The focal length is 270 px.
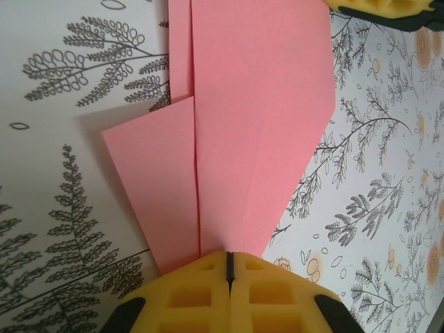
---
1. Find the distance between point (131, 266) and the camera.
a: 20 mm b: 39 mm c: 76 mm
c
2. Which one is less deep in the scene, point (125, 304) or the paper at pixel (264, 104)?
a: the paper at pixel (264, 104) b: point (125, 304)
b
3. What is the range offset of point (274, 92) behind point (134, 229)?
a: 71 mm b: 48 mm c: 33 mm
c
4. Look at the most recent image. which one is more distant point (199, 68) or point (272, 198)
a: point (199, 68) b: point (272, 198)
b
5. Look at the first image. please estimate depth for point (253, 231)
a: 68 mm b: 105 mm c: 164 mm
b
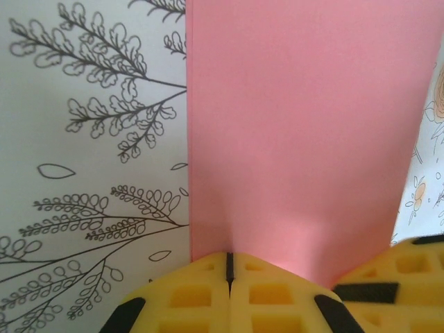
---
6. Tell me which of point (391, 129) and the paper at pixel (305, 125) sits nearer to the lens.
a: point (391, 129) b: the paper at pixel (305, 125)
b
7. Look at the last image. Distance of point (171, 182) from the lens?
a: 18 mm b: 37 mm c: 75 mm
c
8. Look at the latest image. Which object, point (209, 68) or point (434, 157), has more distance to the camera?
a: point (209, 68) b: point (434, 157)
b
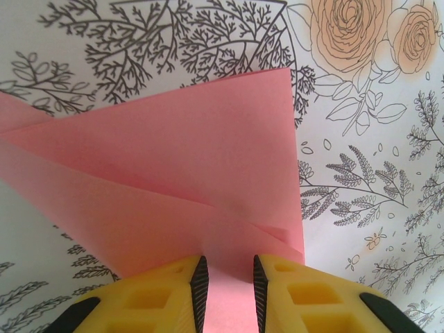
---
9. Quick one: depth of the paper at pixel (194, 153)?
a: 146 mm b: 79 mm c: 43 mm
b
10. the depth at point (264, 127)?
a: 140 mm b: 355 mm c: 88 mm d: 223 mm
c
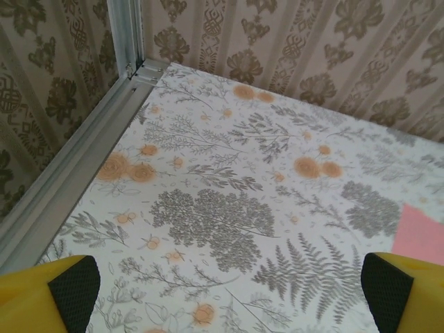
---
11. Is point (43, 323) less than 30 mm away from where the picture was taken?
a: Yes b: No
b
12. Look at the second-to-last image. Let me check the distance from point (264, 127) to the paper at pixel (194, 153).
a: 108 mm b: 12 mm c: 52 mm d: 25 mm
d
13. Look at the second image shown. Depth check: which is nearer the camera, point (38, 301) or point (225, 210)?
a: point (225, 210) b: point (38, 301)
b
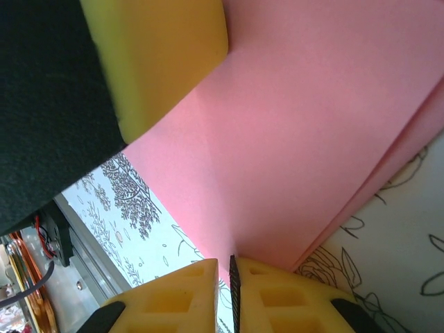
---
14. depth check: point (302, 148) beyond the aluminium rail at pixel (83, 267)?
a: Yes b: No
b
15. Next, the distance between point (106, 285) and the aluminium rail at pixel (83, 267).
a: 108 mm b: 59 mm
b
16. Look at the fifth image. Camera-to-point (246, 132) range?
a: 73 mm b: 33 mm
a
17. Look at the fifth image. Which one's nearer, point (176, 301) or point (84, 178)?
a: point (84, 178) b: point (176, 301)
b
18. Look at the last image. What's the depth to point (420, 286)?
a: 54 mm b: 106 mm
a
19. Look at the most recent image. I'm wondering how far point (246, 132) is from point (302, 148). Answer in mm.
17 mm
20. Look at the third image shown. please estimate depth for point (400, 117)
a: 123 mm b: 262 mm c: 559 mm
a
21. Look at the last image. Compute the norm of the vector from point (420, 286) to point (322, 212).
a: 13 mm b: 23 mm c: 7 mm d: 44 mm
b
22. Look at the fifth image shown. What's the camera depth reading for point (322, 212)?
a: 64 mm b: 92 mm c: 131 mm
a
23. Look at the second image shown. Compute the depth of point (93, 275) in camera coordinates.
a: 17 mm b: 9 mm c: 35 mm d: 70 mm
d
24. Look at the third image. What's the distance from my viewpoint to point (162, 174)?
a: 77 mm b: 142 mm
a
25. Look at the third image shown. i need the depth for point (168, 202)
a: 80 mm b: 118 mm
a
